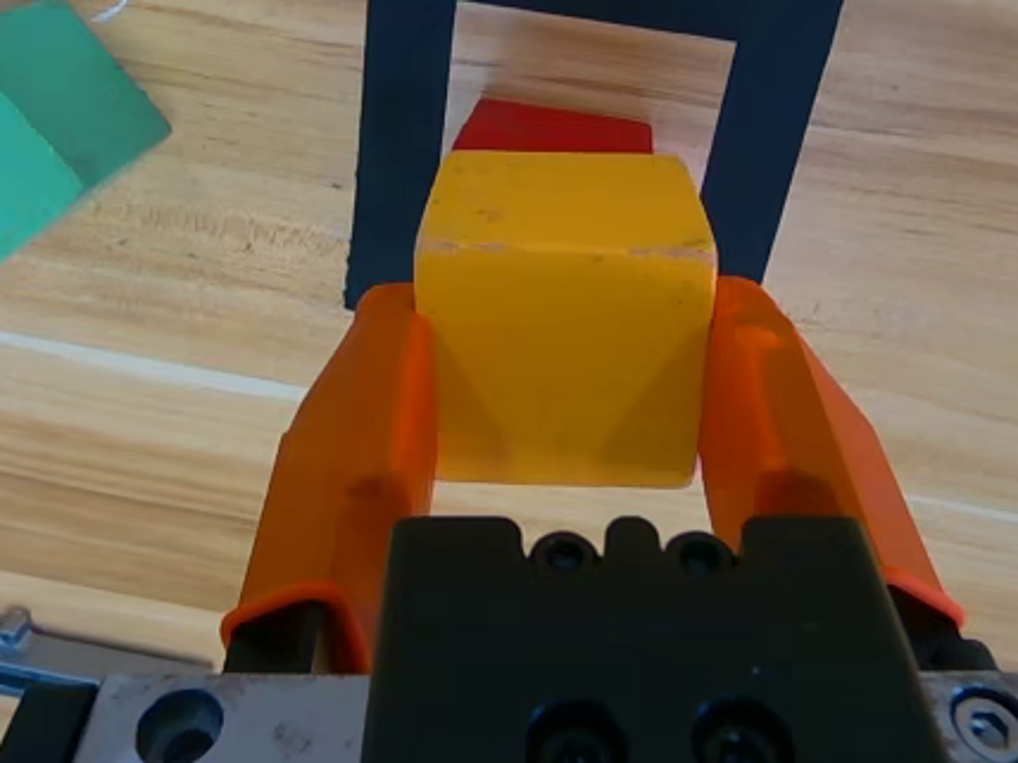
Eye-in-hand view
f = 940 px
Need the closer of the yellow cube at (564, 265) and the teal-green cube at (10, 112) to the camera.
the yellow cube
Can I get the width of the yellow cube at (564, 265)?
39 millimeters
